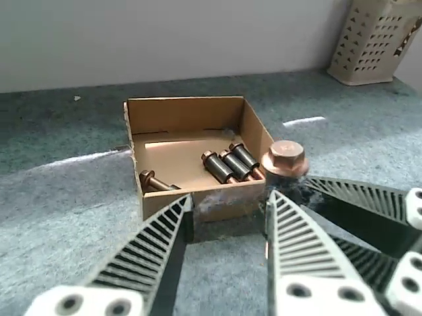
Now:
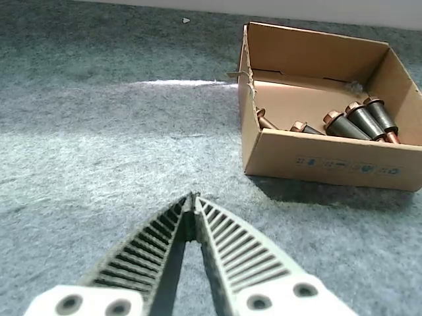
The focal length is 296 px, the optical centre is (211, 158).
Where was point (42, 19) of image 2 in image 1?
out of view
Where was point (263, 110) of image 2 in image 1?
[152, 171]
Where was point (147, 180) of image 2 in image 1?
[54, 259]
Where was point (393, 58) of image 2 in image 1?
[249, 108]
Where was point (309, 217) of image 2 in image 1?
[201, 254]
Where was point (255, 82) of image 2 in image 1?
[146, 145]
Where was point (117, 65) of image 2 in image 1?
[12, 155]
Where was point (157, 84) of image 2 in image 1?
[55, 165]
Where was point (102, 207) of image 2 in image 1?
[13, 296]
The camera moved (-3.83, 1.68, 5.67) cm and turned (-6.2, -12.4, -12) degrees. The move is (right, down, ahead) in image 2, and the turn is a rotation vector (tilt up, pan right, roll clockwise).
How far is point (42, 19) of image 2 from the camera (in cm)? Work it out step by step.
In image 1: out of view, so can't triangulate
Estimated depth ~ 34.4 cm
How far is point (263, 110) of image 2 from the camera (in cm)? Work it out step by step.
In image 1: (152, 171)
Lens distortion: small
With the camera's turn undone = (152, 171) rotated by (6.2, 12.4, 12) degrees = (218, 133)
Shift in x = 218 - 263 = -45 px
Pixels from centre = 218 - 211 = 7 px
Depth = (focal length * move right - pixels from centre * move ahead) / shift = (296 * (-3.83) - 7 * 5.67) / (-45) = (-1133.68 - 39.69) / (-45) = -1173.37 / (-45) = 26.1 cm
